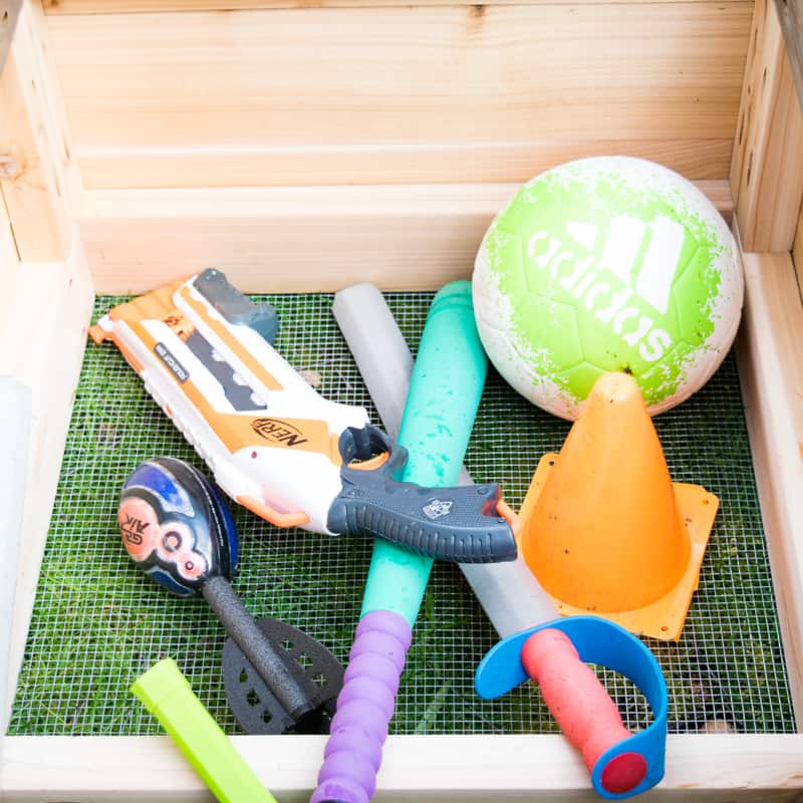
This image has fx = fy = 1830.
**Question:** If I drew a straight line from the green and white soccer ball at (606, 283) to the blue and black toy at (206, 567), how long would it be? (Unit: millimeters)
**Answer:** 386 millimeters

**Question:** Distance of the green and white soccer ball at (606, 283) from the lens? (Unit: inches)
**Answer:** 56.6 inches

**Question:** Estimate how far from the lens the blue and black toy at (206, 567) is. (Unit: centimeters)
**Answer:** 143.3 centimeters

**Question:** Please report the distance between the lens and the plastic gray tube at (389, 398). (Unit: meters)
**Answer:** 1.561 meters

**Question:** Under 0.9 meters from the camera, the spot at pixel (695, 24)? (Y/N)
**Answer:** N

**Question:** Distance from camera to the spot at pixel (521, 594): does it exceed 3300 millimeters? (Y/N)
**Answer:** N

